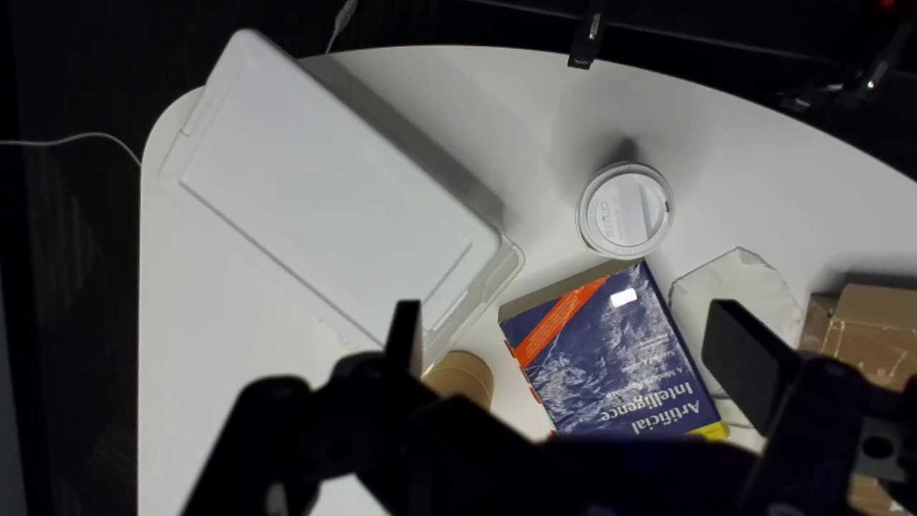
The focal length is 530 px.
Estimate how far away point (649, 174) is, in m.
0.495
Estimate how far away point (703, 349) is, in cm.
16.5
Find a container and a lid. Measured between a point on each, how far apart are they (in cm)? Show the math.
Container: pixel (625, 208), depth ~ 49.8 cm
Lid: pixel (306, 192), depth ~ 53.3 cm
Gap across the image ~ 31.3 cm
Depth gap = 53.3 - 49.8 = 3.5 cm
Total distance = sqrt(gap across the image**2 + depth gap**2) = sqrt(31.3**2 + 3.5**2) = 31.5 cm
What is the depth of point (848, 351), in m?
0.561
